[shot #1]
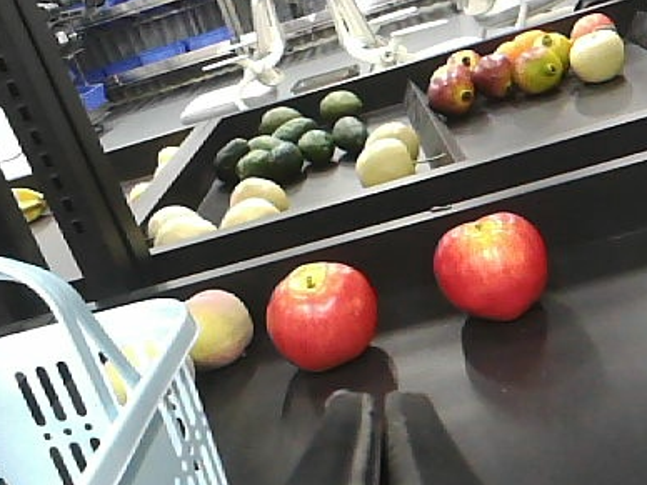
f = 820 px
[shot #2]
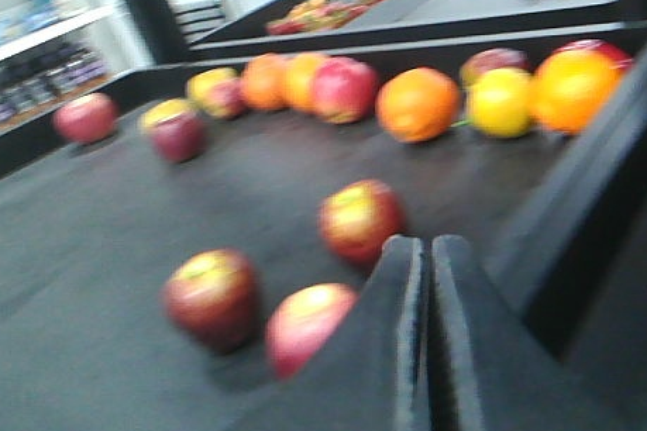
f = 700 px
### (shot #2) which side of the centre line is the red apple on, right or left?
Left.

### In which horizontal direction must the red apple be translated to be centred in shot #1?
Left.

